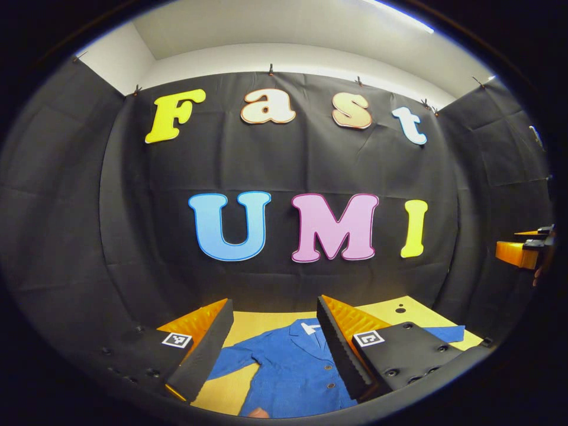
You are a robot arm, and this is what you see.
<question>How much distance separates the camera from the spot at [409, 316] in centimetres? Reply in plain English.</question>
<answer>The spot at [409, 316] sits about 61 centimetres away.</answer>
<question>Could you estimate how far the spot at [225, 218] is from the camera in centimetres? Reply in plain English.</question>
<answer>Estimated at 74 centimetres.</answer>
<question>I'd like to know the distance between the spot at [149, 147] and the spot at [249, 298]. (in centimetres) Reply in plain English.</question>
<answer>Roughly 95 centimetres in a straight line.</answer>
